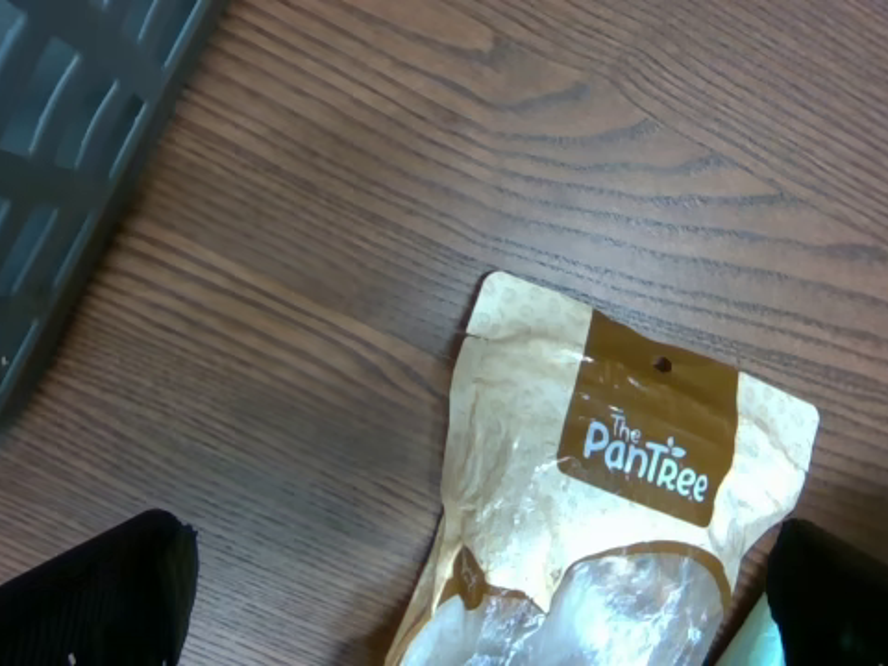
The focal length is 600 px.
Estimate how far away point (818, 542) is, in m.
0.08
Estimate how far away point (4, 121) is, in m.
0.13
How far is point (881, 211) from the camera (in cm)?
24.9
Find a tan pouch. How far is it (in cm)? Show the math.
Location: (626, 463)
Edge pixels: (445, 468), (753, 540)
Size in the image = √((753 - 445)² + (540 - 468)²) = 316 px
Physical size ≈ 12.4 cm
Depth = focal length · physical size / size in the image = 600 · 12.4 / 316 = 23.5 cm
